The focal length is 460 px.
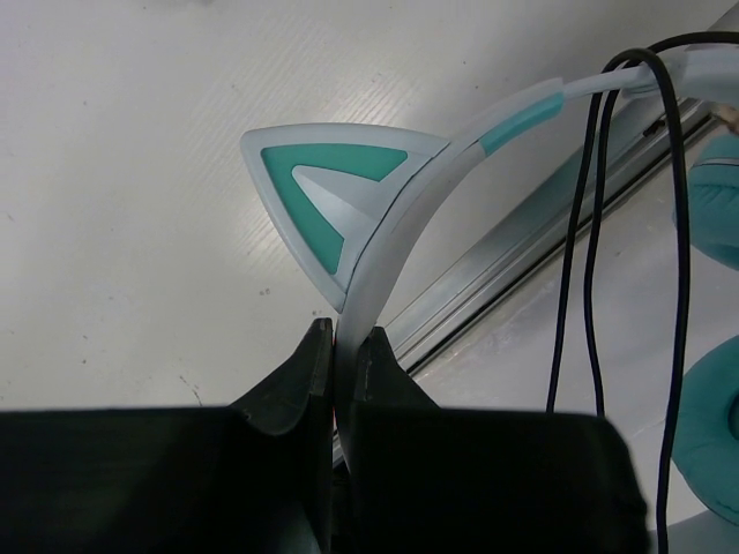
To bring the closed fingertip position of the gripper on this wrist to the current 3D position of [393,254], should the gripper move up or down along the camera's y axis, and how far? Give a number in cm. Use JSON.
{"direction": "up", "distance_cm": 2.4}

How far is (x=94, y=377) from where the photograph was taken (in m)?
0.399

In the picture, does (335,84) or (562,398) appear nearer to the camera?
(335,84)

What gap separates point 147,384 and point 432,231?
11.03 inches

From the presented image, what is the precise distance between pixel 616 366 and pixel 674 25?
0.700 ft

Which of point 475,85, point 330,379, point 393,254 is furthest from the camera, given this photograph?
point 475,85

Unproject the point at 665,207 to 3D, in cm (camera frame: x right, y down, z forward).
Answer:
(18.2, -4.6, 27.6)

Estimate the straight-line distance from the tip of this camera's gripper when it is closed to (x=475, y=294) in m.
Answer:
0.190

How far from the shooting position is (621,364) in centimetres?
31.7

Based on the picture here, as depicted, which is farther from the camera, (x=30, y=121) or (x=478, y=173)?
(x=30, y=121)

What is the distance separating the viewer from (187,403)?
39.4 cm

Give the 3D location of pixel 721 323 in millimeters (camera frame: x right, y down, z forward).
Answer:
(232, 28, 296)

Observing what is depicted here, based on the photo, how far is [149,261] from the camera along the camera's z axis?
1.141ft

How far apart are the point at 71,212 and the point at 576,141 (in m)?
0.362

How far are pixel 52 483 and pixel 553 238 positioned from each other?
1.005 feet

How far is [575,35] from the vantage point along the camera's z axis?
0.835 ft

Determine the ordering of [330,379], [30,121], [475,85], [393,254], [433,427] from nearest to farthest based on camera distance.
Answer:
[433,427] → [330,379] → [393,254] → [475,85] → [30,121]

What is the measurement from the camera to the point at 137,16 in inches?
11.20

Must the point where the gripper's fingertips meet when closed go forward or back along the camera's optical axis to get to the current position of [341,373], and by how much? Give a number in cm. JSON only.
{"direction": "back", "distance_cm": 2.6}

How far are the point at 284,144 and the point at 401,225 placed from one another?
0.035 metres

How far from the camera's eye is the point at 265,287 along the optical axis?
0.342m

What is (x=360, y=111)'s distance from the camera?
28.6 centimetres

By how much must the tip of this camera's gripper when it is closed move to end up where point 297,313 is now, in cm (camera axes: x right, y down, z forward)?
(-4.9, 0.8, 19.7)

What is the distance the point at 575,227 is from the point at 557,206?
1.9cm

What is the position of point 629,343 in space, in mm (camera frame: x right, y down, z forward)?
(180, 43, 311)

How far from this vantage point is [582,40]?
25.5 cm

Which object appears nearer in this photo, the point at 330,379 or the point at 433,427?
the point at 433,427
